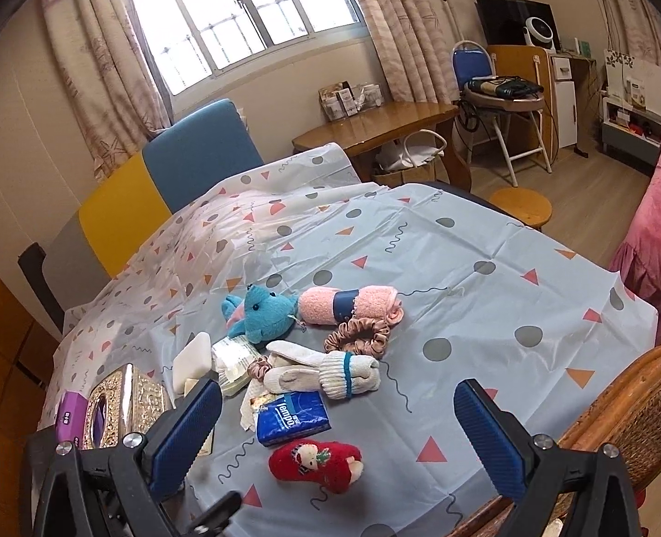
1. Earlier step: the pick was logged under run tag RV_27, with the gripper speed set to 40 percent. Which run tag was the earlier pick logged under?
Run tag RV_27
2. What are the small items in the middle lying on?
They are lying on a pale sheet printed with grey dots, red and orange triangles and squiggly lines.
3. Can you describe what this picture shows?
A gripper with two dark blue pads reaches over a covered surface holding a blue plush toy, a rolled pink towel, a hair scrunchie, gloves, tissues and a red sock-like item, in a room with a window and furniture.
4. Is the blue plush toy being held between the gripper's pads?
No, it is lying on the patterned sheet.
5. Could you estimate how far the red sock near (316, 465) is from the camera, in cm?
19.4 centimetres
